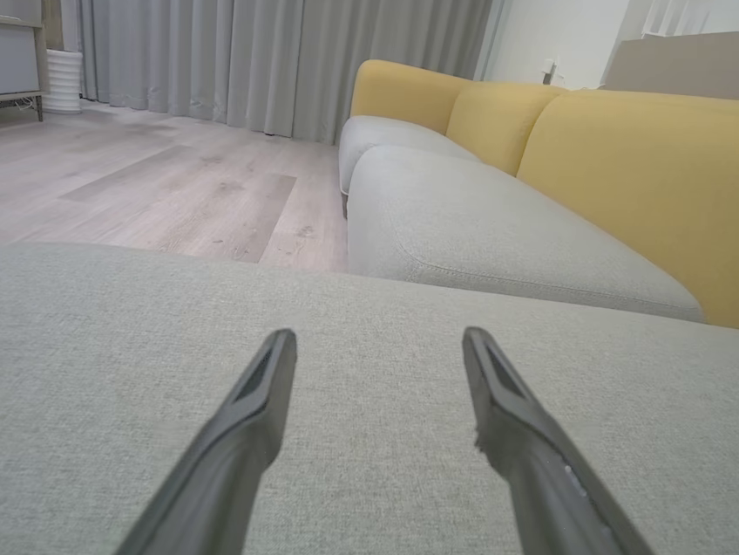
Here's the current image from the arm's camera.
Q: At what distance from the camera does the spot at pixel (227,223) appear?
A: approx. 1.537 meters
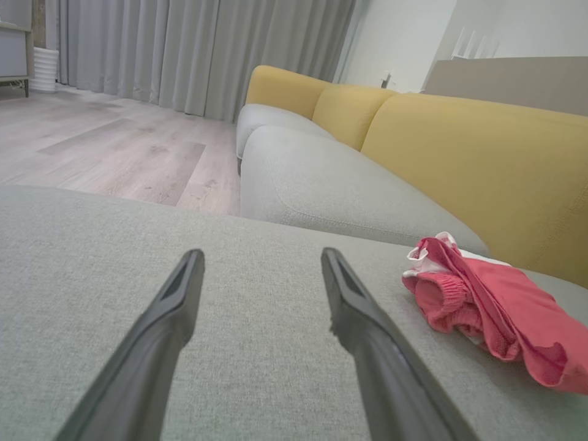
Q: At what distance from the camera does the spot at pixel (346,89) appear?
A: approx. 2.172 meters
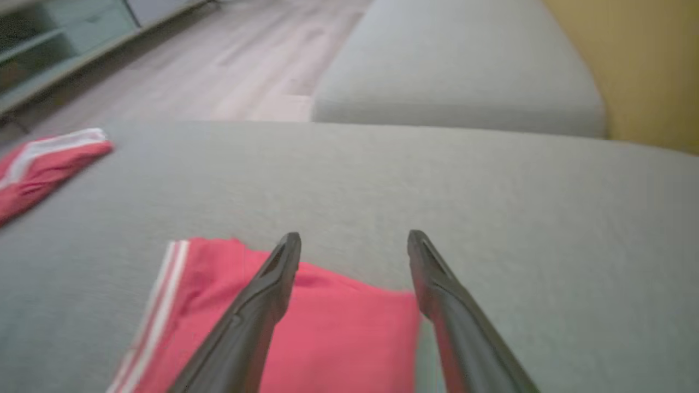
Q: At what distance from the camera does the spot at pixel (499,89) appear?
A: approx. 0.467 meters
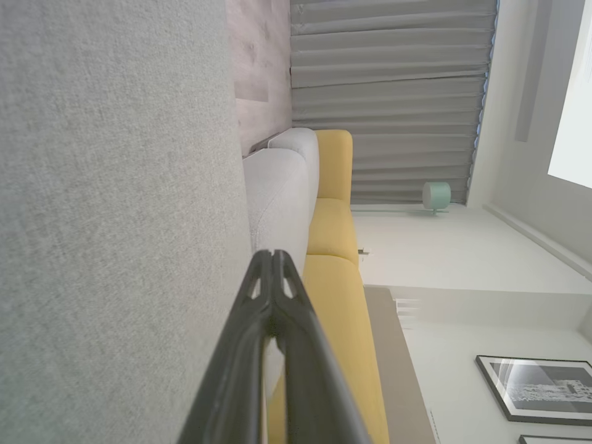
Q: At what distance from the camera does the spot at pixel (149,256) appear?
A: approx. 0.167 meters
